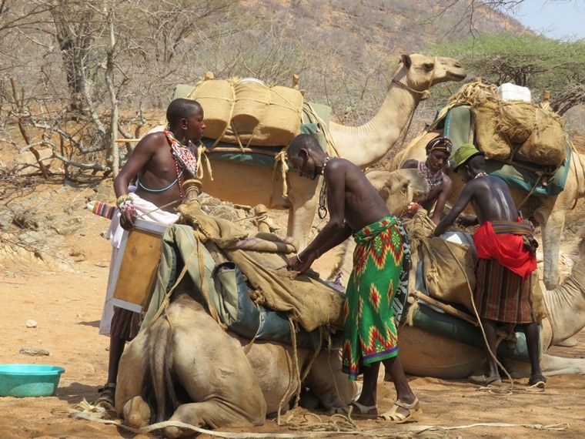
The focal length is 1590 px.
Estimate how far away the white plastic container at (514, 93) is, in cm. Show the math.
Endpoints: (497, 91), (530, 92)
Physical size ≈ 37.0 cm
Size in pixels = √((530 - 497)² + (92 - 91)²) = 33 px
Distance = focal length · physical size / size in pixels = 1590 · 37.0 / 33 = 1782.7 cm
